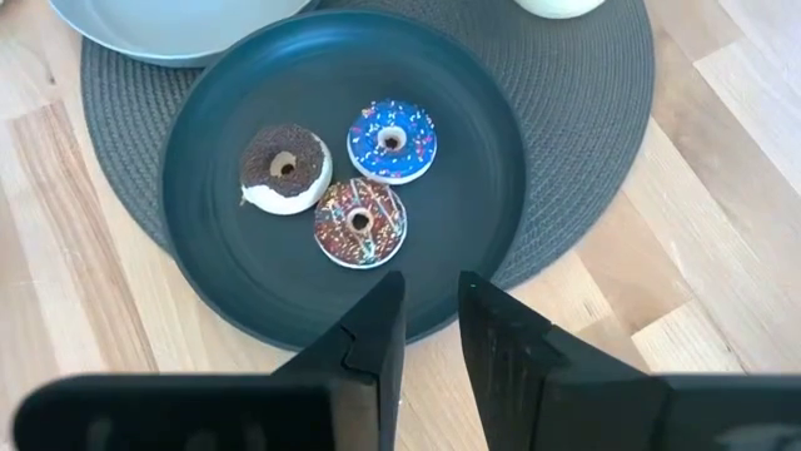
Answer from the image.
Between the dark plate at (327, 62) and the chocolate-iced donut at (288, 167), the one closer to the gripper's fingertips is the chocolate-iced donut.
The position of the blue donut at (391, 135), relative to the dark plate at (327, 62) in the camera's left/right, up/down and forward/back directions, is 3.9 cm right, 4.9 cm down and 1.8 cm back.
